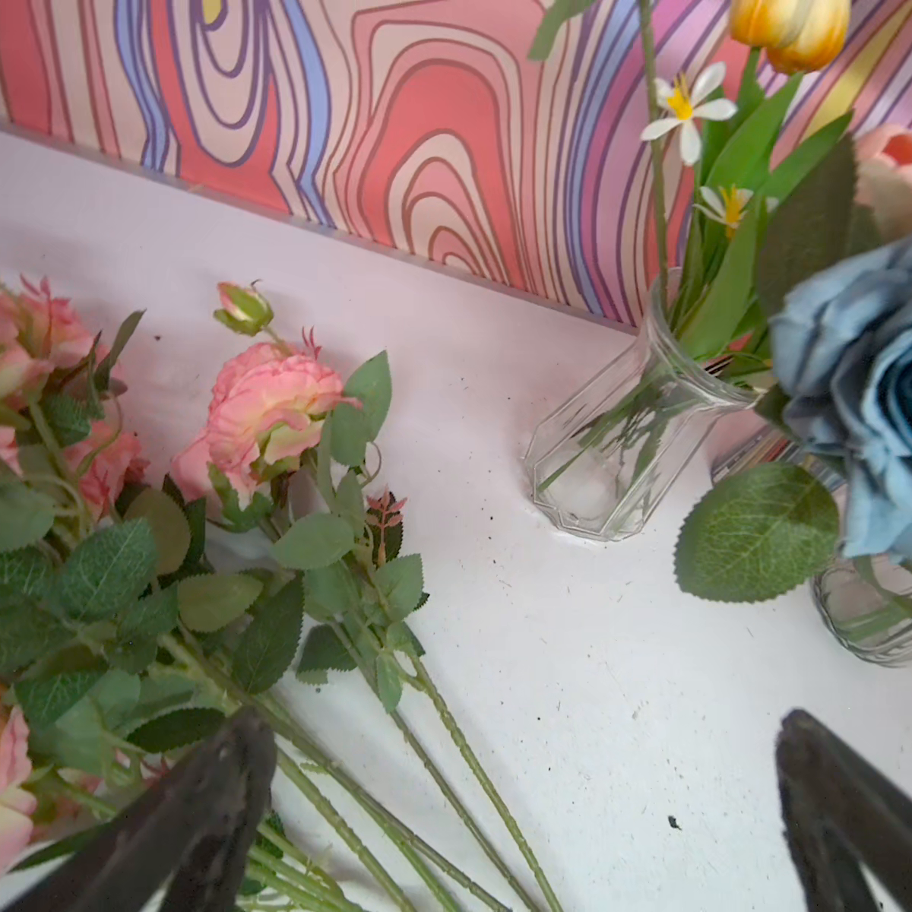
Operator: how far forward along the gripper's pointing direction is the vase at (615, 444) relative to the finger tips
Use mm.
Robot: Roughly 238 millimeters ahead of the tips.
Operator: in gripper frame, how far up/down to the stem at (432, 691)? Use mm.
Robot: Move the gripper 167 millimeters down.
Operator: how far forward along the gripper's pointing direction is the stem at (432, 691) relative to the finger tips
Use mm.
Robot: Roughly 145 millimeters ahead of the tips.
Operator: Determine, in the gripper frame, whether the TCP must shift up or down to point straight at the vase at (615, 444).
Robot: You'd move down.
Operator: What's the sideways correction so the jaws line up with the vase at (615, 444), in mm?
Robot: It's 66 millimeters to the right.
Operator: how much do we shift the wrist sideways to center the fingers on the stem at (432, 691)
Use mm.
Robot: That's 48 millimeters to the left.
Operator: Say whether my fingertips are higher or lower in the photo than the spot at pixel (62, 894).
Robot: In the photo, the fingertips appear higher than the spot at pixel (62, 894).
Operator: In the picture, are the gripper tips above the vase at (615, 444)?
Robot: No.
